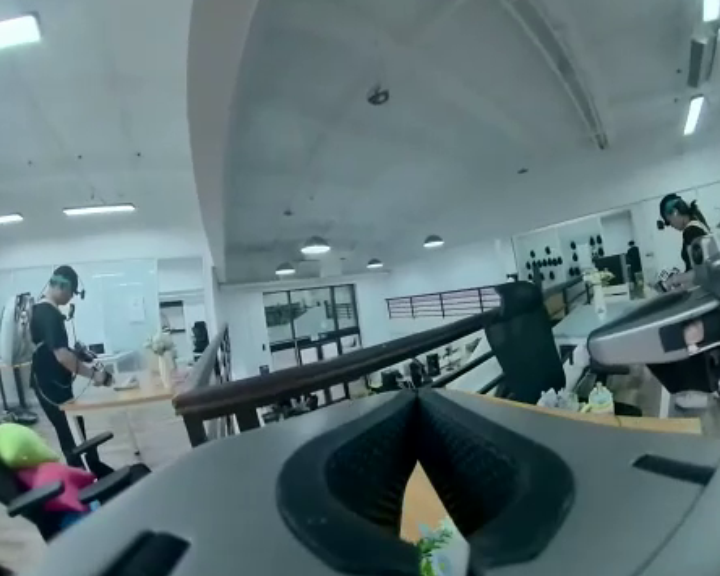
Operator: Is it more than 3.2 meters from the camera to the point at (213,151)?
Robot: No
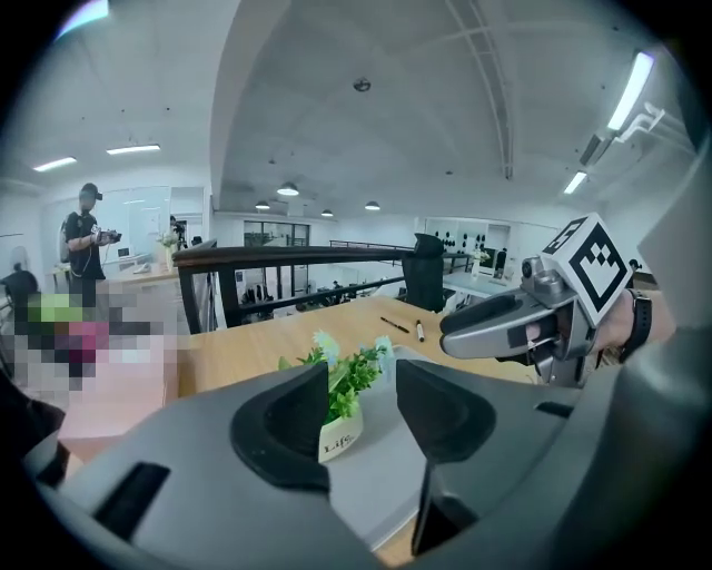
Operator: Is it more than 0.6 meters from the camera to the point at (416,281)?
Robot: Yes
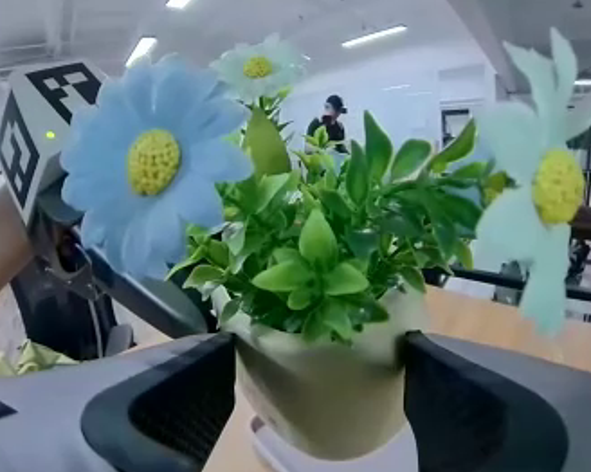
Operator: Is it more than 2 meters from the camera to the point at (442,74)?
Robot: Yes
